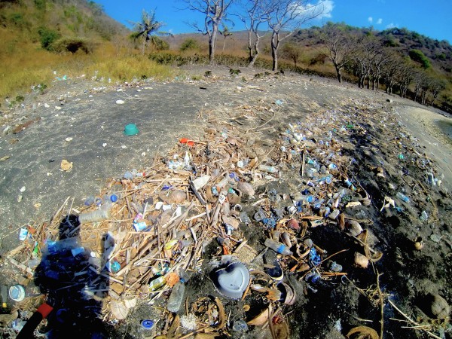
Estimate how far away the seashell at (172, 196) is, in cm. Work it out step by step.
Edges: (158, 196), (186, 196)
Real size: about 31.0 cm
Size in pixels = 186 - 158 = 28 px
Focal length: about 220 px
Distance from the camera = focal length * real size / size in pixels = 220 * 31.0 / 28 = 243.6 cm
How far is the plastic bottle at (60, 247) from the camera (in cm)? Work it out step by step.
Edges: (44, 248), (80, 243)
Real size: about 32.9 cm
Size in pixels = sqrt((80 - 44)^2 + (248 - 243)^2) = 36 px
Distance from the camera = focal length * real size / size in pixels = 220 * 32.9 / 36 = 201.1 cm
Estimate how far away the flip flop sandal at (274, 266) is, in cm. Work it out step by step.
Edges: (268, 248), (279, 280)
Real size: about 32.3 cm
Size in pixels = sqrt((279 - 268)^2 + (280 - 248)^2) = 34 px
Distance from the camera = focal length * real size / size in pixels = 220 * 32.3 / 34 = 209.0 cm
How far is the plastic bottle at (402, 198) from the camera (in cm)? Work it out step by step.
Edges: (396, 193), (410, 201)
Real size: about 25.0 cm
Size in pixels = sqrt((410 - 396)^2 + (201 - 193)^2) = 16 px
Distance from the camera = focal length * real size / size in pixels = 220 * 25.0 / 16 = 343.8 cm
